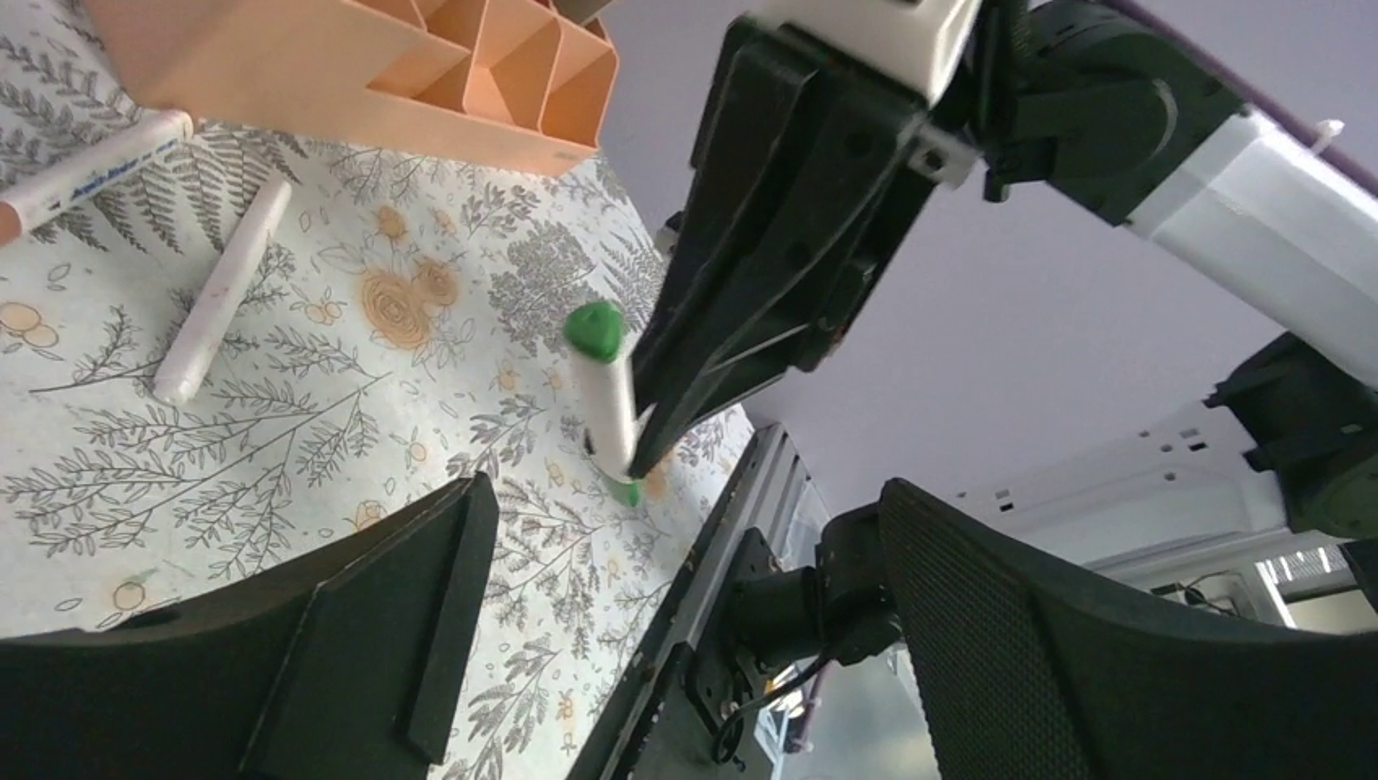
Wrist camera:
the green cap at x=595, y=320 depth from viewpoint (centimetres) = 14.1
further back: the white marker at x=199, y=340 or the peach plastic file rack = peach plastic file rack
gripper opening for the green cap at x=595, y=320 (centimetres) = 1.2
